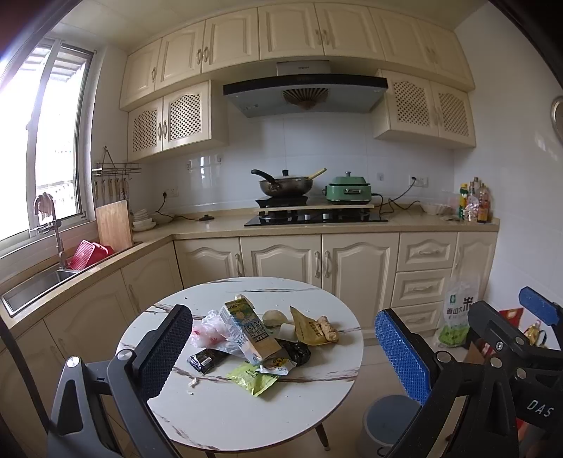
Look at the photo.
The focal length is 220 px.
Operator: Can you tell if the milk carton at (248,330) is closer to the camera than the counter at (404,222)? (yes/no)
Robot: yes
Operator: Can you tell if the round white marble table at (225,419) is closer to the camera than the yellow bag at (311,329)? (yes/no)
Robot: yes
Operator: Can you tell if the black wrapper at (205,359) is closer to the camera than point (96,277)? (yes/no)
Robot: yes
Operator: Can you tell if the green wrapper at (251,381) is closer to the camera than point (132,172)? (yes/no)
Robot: yes
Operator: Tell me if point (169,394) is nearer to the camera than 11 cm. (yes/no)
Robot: no
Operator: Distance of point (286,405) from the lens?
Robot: About 253 mm from the camera.
